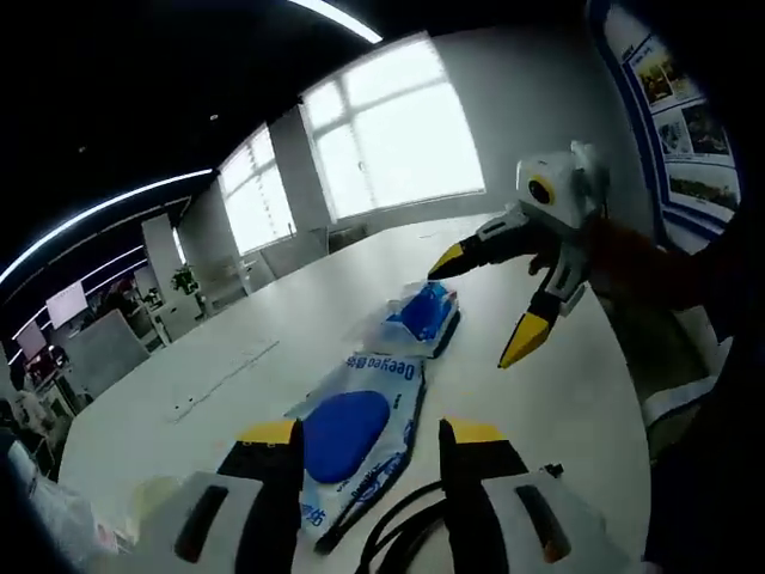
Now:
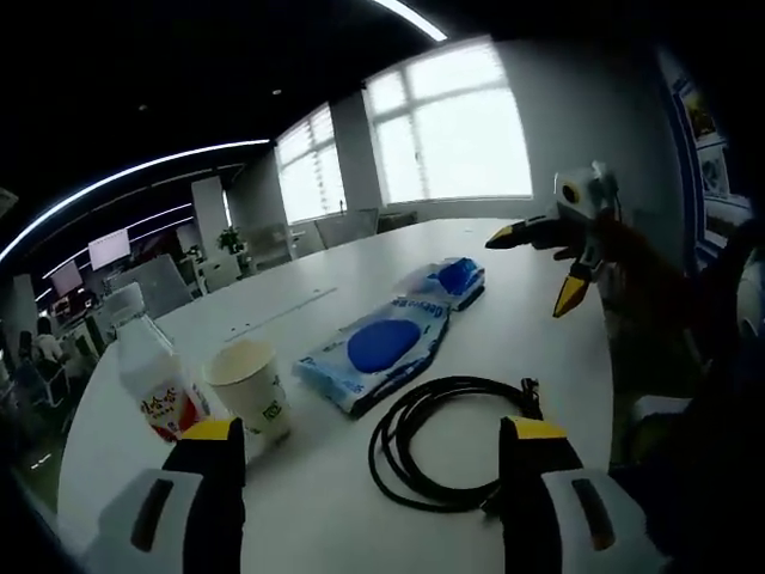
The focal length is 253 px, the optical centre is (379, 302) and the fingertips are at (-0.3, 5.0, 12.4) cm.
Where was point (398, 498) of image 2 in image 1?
out of view
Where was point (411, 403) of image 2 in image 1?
[384, 548]
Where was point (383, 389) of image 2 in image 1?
[350, 514]
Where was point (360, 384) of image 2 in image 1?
[320, 509]
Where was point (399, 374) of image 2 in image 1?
[369, 488]
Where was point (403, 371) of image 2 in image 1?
[373, 480]
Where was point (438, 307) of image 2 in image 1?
[407, 366]
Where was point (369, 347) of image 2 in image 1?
[327, 442]
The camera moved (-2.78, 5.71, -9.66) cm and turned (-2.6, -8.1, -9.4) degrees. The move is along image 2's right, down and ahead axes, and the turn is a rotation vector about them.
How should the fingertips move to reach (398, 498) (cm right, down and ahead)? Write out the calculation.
In image 1: out of view, so can't triangulate
Depth: about 13.7 cm
Right of the camera: about 1.3 cm
Down from the camera: about 13.6 cm
Offset = (right, down, depth) - fingertips = (1.3, 13.6, 13.7) - (-0.3, 5.0, 12.4) = (1.6, 8.6, 1.3) cm
Would the fingertips close on that exact spot? no
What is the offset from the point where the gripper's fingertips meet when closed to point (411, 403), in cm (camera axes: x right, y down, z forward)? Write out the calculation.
In image 1: (384, 548)
Lens distortion: too large to triangulate
Depth: about 21.9 cm
Right of the camera: about 3.0 cm
Down from the camera: about 9.3 cm
Offset = (right, down, depth) - fingertips = (3.0, 9.3, 21.9) - (-0.3, 5.0, 12.4) = (3.3, 4.3, 9.5) cm
Would the fingertips close on that exact spot? no
